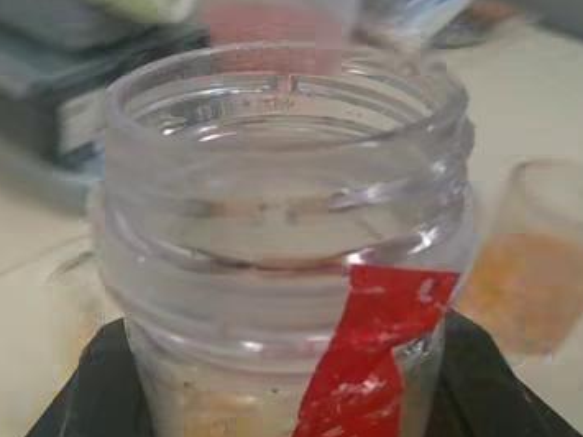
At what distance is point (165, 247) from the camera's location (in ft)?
0.20

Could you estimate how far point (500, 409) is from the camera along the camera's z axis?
6.5cm

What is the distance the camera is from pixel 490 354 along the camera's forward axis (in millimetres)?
72

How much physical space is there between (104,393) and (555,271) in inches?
13.50

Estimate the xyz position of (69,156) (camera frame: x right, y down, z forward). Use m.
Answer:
(-0.140, -0.039, 0.402)

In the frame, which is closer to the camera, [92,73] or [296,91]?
[296,91]

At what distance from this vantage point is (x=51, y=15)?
395mm

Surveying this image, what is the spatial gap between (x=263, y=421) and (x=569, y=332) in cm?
38.1

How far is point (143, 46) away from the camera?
0.44 metres

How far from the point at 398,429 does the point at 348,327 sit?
0.01 meters

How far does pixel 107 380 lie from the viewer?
6.6 cm

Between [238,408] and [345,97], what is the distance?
3.9 cm

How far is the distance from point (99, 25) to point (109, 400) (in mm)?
381

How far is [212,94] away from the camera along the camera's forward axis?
0.08 m

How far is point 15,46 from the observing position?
1.324 feet

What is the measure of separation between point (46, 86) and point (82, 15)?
5.1 centimetres

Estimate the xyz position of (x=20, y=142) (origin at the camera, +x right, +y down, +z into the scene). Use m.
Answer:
(-0.169, -0.048, 0.393)

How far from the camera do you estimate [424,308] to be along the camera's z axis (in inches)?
2.45

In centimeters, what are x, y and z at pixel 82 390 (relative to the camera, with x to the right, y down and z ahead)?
(-2.2, 1.8, 6.5)
